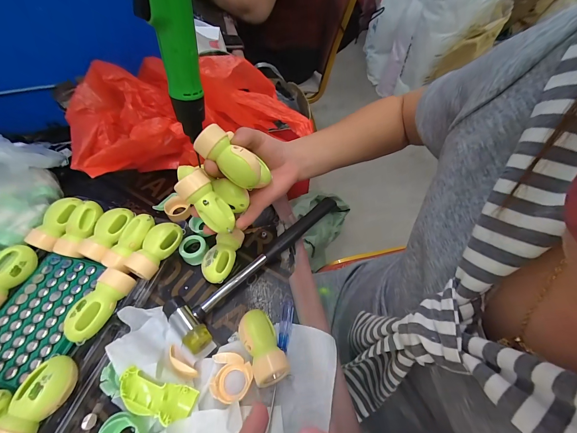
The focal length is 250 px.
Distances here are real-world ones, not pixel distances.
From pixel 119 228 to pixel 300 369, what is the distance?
0.865 ft

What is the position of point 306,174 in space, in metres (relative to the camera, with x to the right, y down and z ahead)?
(0.024, -0.056, 0.335)

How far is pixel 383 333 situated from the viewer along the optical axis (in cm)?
24.4

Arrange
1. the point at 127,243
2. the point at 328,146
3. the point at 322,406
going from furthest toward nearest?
the point at 328,146 > the point at 127,243 > the point at 322,406

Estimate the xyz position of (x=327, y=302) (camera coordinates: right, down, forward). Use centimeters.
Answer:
(7.3, 16.0, 47.1)

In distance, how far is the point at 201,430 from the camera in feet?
0.65

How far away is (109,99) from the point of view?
1.175 ft

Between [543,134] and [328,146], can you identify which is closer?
[543,134]

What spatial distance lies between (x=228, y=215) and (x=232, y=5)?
1.20 m

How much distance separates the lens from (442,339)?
0.576 ft

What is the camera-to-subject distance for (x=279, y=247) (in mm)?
320

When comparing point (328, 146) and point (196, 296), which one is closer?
point (196, 296)

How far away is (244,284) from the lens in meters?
0.31

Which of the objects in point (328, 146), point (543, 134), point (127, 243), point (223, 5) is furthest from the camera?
point (223, 5)

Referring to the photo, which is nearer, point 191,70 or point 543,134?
point 543,134

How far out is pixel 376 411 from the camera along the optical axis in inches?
11.87

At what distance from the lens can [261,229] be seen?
35.3 centimetres

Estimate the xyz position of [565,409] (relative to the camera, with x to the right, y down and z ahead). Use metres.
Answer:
(0.147, 0.103, 0.134)

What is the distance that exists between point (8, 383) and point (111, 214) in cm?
17.8

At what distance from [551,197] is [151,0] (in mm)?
301

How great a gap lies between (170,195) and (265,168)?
0.18 meters

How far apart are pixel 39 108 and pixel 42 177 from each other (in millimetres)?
179

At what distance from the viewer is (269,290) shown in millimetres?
304
